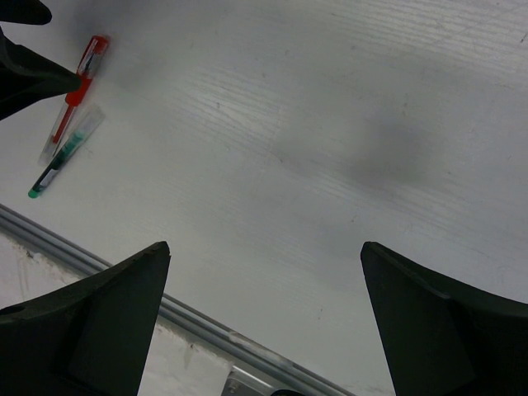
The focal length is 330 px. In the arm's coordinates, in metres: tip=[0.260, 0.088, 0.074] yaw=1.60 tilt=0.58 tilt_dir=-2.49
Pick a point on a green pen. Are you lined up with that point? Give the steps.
Green pen: at (94, 115)
Where the gripper would land: (309, 189)
Error right in the image ≈ -0.182 m
Error up in the image ≈ 0.043 m
Image right, in the arm's axes = (cos(yaw), sin(yaw)) = (cos(1.60), sin(1.60)) = (-0.029, 1.000)
Image up, in the arm's axes = (-sin(yaw), cos(yaw)) = (-1.000, -0.029)
Move = error right × image right + error up × image up = -0.182 × (-0.029, 1.000) + 0.043 × (-1.000, -0.029) = (-0.038, -0.183) m
New position = tip + move = (0.260, 0.088) + (-0.038, -0.183) = (0.222, -0.095) m
Length of the move = √((-0.038)² + (-0.183)²) = 0.187 m
Lined up (within 0.02 m)? 0.187 ≥ 0.02, so no
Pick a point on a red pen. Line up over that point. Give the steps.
Red pen: at (97, 45)
Where the gripper would land: (309, 189)
Error right in the image ≈ -0.160 m
Error up in the image ≈ 0.095 m
Image right, in the arm's axes = (cos(yaw), sin(yaw)) = (cos(1.60), sin(1.60)) = (-0.029, 1.000)
Image up, in the arm's axes = (-sin(yaw), cos(yaw)) = (-1.000, -0.029)
Move = error right × image right + error up × image up = -0.160 × (-0.029, 1.000) + 0.095 × (-1.000, -0.029) = (-0.090, -0.163) m
New position = tip + move = (0.260, 0.088) + (-0.090, -0.163) = (0.170, -0.075) m
Length of the move = √((-0.090)² + (-0.163)²) = 0.186 m
Already lined up (within 0.02 m)? 0.186 ≥ 0.02, so no
